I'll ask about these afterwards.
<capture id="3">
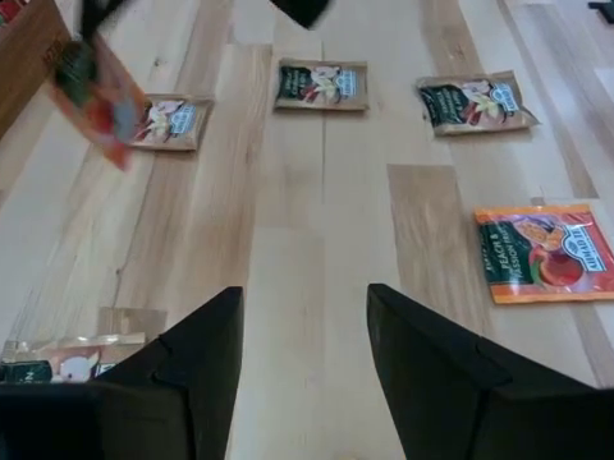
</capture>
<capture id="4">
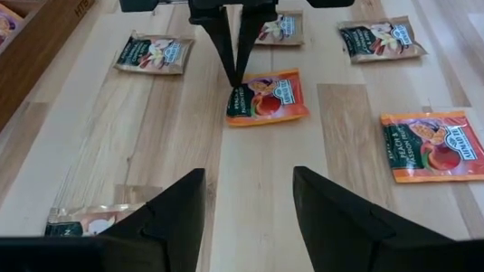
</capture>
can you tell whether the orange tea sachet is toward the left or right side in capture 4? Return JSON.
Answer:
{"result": "right"}
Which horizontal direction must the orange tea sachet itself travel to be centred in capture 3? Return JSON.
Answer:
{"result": "left"}
